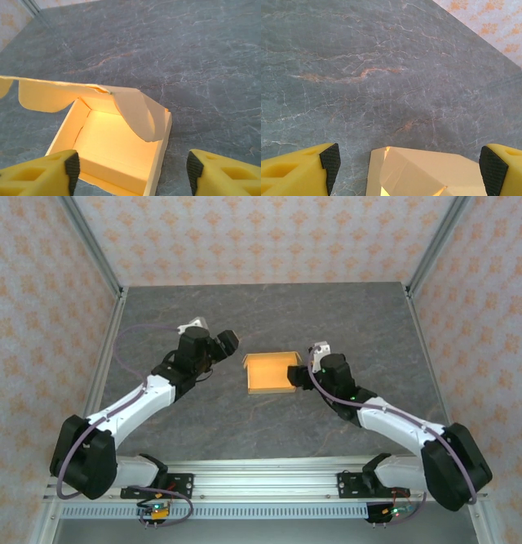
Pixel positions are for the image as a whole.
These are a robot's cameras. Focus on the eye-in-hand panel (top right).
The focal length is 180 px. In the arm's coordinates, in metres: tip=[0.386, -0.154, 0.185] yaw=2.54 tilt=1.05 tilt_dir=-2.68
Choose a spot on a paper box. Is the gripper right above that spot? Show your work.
Paper box: at (420, 171)
Spot straight below the gripper: (318, 159)
Offset right in the image ≈ 0.068 m
Offset up in the image ≈ -0.013 m
Image right, in the arm's axes = (cos(yaw), sin(yaw)) = (cos(2.54), sin(2.54)) = (-0.824, 0.566)
Image up, in the arm's axes = (-sin(yaw), cos(yaw)) = (-0.566, -0.824)
Move = offset right × image right + offset up × image up = 0.068 × (-0.824, 0.566) + (-0.013) × (-0.566, -0.824) = (-0.049, 0.049) m
New position = tip + move = (0.386, -0.154) + (-0.049, 0.049) = (0.337, -0.105) m
Distance to move = √((-0.049)² + 0.049²) = 0.069 m
Lined up (within 0.02 m)? 0.069 ≥ 0.02, so no
